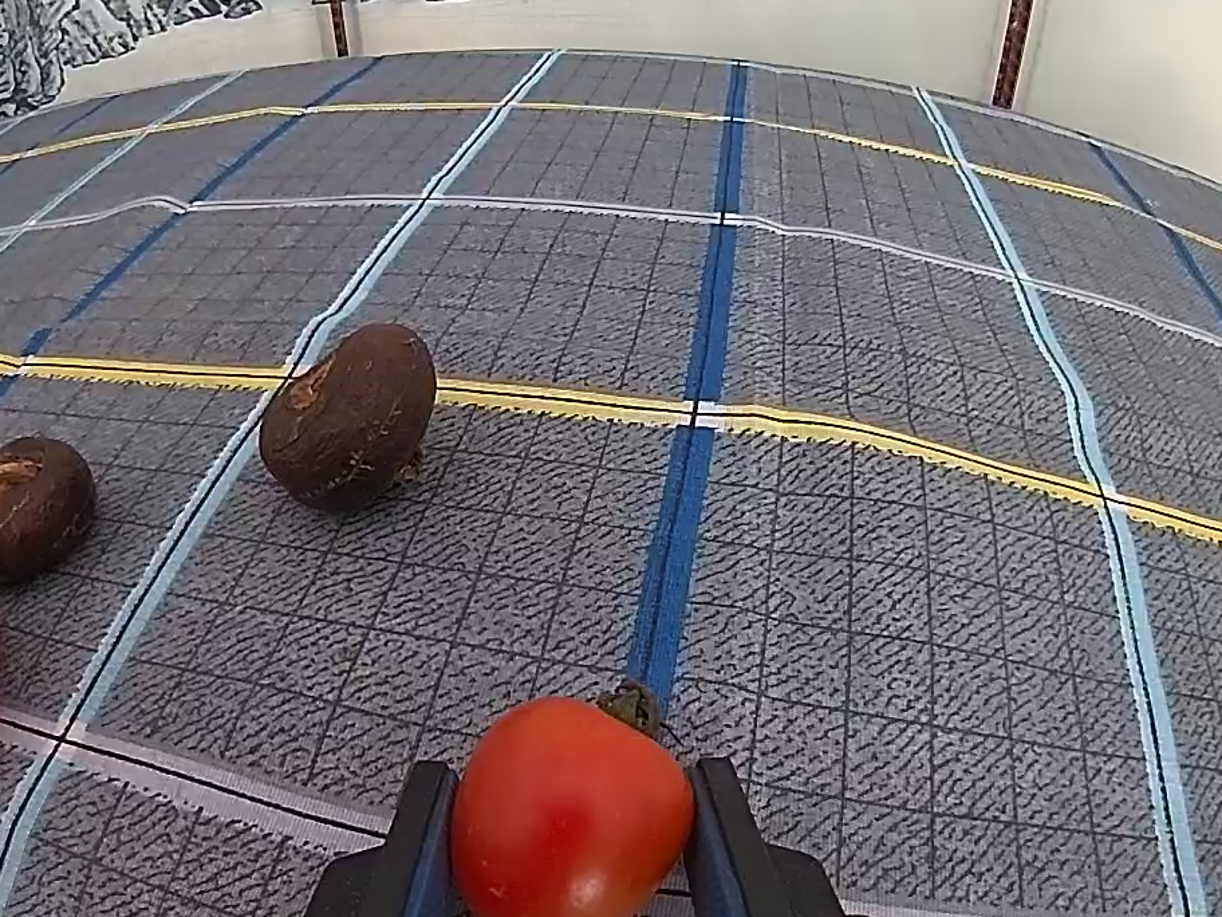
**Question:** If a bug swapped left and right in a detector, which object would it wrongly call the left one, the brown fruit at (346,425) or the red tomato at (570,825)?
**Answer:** the red tomato

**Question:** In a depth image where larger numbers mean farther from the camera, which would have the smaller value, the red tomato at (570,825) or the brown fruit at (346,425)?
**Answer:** the red tomato

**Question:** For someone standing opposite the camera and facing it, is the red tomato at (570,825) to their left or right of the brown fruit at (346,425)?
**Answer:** left

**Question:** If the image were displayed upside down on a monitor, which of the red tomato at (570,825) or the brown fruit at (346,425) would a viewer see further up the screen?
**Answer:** the red tomato

